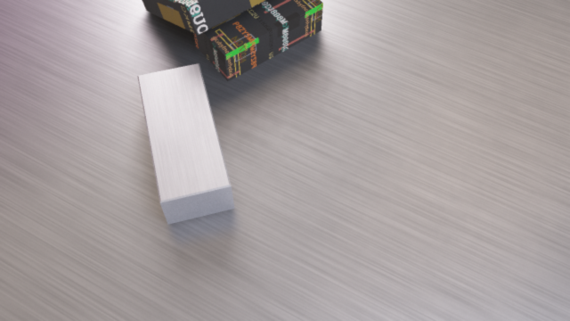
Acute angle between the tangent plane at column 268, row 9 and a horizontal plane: 0°
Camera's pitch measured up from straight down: 33°
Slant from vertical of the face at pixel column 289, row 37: 0°
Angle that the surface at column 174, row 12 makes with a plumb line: 0°
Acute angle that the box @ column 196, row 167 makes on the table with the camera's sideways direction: 75°
